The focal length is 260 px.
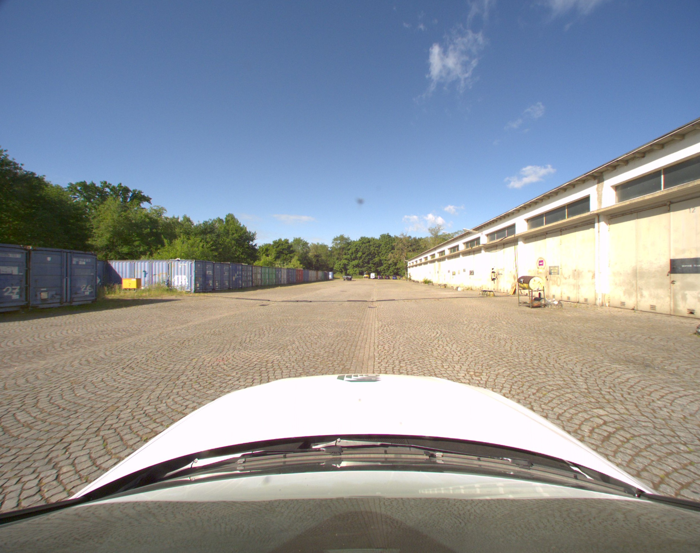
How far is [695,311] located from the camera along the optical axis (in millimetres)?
7744

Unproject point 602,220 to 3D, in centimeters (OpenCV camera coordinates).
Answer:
(1018, -220, 1076)

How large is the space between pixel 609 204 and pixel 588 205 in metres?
1.34

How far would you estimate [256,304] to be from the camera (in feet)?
49.1

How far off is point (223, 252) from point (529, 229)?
5309cm

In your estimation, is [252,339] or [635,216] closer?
[252,339]

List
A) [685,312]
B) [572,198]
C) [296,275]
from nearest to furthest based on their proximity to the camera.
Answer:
1. [685,312]
2. [572,198]
3. [296,275]

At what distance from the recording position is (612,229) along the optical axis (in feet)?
34.3

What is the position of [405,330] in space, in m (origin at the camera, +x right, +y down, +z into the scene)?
(1.40, 1.51, 7.25)

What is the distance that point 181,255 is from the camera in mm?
27901

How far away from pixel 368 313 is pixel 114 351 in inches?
312

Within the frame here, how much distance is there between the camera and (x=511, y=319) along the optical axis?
824cm

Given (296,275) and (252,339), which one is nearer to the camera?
(252,339)

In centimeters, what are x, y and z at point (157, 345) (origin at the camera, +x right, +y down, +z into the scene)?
(-444, 157, 588)

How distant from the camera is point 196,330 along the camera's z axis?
24.9 ft

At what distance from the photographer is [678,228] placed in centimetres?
819

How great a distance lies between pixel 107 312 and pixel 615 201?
830 inches

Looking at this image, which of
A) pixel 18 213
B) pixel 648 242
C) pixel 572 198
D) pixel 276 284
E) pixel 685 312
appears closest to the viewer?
pixel 685 312

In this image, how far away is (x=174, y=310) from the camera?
11.8m

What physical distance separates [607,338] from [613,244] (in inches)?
284

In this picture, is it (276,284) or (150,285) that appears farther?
(276,284)

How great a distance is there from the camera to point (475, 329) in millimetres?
7088

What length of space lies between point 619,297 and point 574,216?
3.91m
